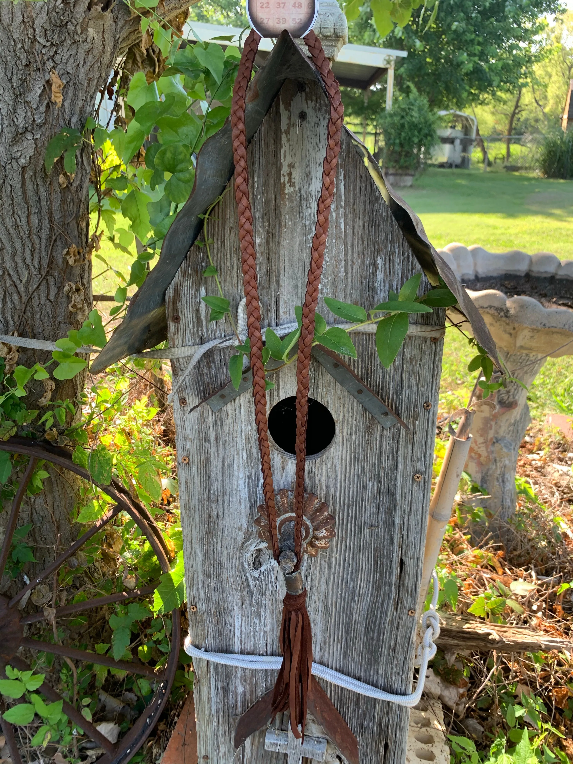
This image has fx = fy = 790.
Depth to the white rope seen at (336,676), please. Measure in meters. 0.676 m
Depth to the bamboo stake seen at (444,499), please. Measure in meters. 0.746 m
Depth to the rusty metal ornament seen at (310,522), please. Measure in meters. 0.635 m
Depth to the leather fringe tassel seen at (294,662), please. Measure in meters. 0.608 m
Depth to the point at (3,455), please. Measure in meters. 0.774 m
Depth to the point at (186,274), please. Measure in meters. 0.580 m
